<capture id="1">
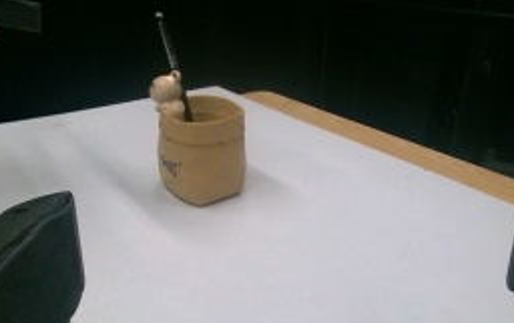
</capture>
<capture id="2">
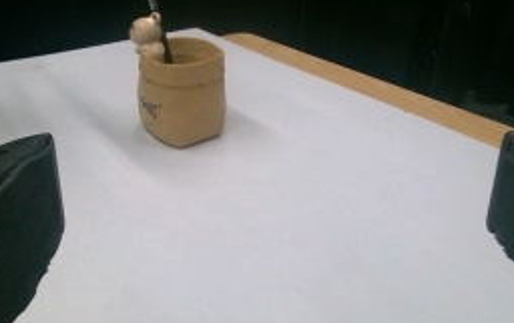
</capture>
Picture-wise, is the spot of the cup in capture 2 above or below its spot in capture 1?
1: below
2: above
2
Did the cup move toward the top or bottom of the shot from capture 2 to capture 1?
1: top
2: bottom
2
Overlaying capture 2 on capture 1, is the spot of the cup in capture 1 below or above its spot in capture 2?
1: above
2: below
2
